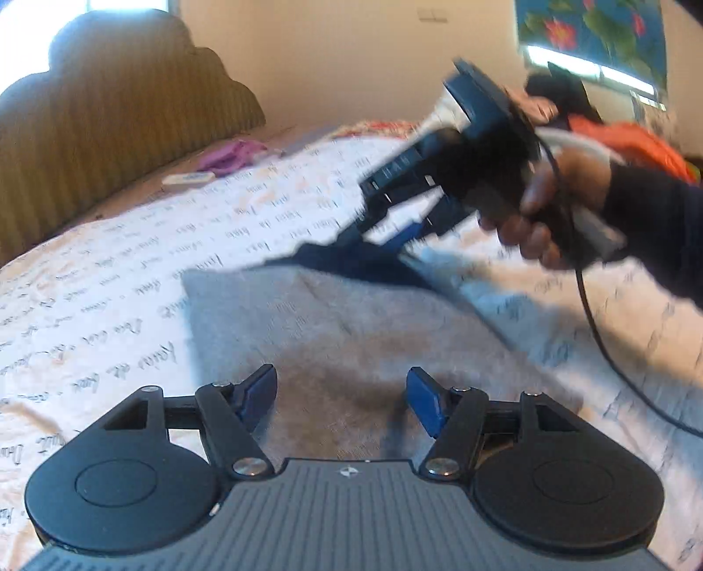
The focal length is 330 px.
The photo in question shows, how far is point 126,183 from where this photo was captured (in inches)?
39.04

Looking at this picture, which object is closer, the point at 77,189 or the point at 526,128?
the point at 526,128

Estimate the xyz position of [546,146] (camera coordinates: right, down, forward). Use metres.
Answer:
(0.133, -0.098, 0.170)

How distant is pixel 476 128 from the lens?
18.5 centimetres

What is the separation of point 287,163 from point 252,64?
1631mm

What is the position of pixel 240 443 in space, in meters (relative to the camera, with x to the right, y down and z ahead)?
(-0.025, 0.035, 0.068)

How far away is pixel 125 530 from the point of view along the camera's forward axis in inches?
1.36

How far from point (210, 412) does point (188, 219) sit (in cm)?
48.9

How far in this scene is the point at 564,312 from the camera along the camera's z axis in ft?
0.833

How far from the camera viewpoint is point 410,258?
1.068 feet

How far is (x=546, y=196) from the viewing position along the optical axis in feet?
0.575

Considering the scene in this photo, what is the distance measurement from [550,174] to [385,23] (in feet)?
6.501

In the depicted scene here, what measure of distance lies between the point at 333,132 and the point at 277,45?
999 mm

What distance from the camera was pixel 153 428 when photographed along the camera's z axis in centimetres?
6.8

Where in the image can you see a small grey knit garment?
(335,334)

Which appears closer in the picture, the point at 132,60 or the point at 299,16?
the point at 132,60

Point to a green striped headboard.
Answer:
(109,124)

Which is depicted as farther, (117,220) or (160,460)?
(117,220)

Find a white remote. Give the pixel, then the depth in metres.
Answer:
[186,179], 0.819 metres

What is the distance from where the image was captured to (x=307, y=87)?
5.766ft
